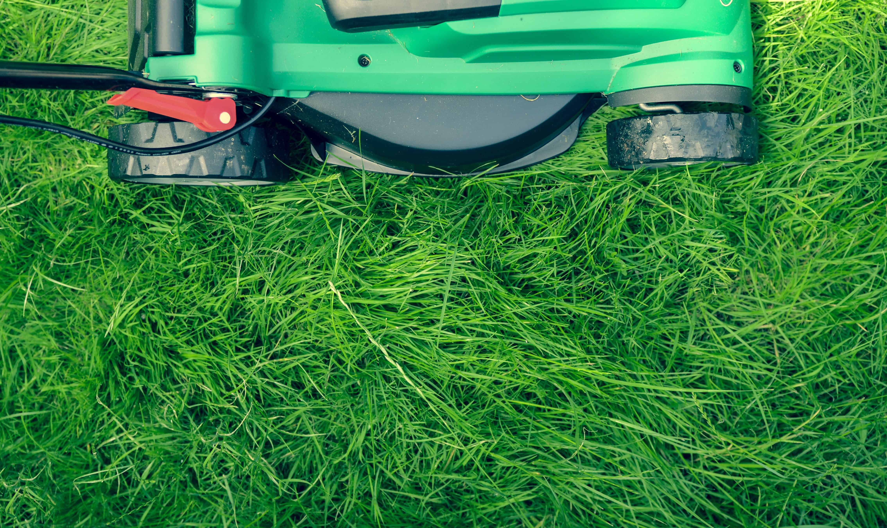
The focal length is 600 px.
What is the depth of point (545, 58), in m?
0.579
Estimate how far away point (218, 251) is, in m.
0.685
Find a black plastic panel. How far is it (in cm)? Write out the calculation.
Pixel: (435, 127)
Edge pixels: (281, 116), (603, 100)
Apparent span = sqrt((603 - 281)^2 + (116 - 100)^2) = 322 px
Actual span ≈ 32.3 cm
Distance from the camera = focal length * actual span / apparent span = 600 * 32.3 / 322 = 60.2 cm
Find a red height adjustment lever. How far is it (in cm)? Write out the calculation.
Pixel: (183, 108)
Edge pixels: (111, 98), (236, 118)
Apparent span = sqrt((236 - 111)^2 + (118 - 98)^2) = 127 px
Actual span ≈ 11.5 cm
Distance from the camera = focal length * actual span / apparent span = 600 * 11.5 / 127 = 54.3 cm
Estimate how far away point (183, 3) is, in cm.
52.0
